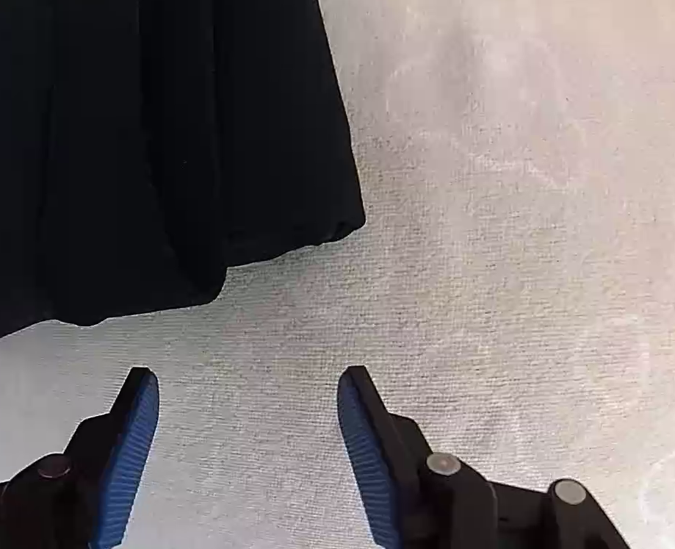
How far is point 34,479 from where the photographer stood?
0.200 feet

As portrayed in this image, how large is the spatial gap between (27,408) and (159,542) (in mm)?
111

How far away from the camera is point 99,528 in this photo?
58 mm

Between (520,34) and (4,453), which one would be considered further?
(4,453)

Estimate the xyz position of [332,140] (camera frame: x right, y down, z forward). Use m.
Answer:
(-0.001, -0.038, 0.126)

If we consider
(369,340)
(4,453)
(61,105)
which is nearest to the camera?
(61,105)

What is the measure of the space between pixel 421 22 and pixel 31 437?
0.963 feet

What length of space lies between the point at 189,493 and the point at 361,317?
120mm

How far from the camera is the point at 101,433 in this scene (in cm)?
7.9

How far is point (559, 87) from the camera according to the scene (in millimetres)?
132

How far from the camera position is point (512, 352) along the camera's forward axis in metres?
0.151

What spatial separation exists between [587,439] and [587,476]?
0.66 inches

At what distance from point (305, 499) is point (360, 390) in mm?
96

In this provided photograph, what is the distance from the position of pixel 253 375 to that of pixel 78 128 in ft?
0.369

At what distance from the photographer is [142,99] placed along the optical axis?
11.4 cm

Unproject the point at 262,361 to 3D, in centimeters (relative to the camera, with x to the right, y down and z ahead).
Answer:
(-2.9, 3.4, 17.3)

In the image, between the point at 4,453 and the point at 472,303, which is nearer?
the point at 472,303

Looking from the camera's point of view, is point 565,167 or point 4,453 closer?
point 565,167

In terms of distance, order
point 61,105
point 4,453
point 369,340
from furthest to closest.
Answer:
point 4,453, point 369,340, point 61,105

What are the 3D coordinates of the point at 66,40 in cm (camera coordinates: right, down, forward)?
(-8.2, -7.5, 11.1)

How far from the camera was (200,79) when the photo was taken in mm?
115

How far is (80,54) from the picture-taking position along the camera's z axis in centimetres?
11.1

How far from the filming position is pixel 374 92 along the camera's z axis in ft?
0.487
